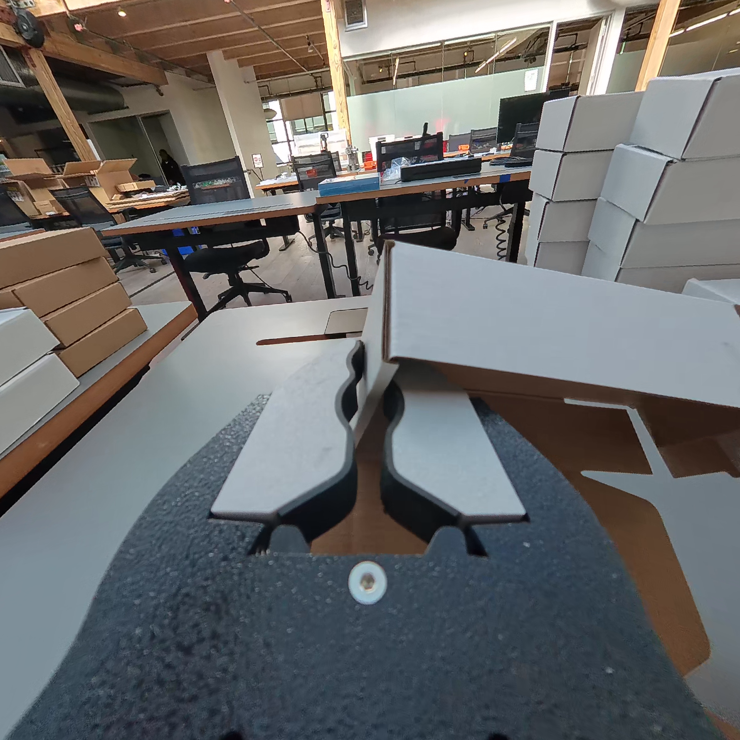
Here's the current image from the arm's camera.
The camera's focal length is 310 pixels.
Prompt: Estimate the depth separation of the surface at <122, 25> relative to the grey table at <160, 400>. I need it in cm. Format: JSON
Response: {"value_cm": 454.0}

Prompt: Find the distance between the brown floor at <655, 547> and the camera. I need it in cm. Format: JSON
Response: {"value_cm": 21.4}

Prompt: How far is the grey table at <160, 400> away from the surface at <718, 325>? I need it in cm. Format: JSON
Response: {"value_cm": 52.5}

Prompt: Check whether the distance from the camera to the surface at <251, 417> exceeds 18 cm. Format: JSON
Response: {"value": false}

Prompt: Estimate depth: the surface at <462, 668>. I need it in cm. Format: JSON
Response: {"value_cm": 4.1}

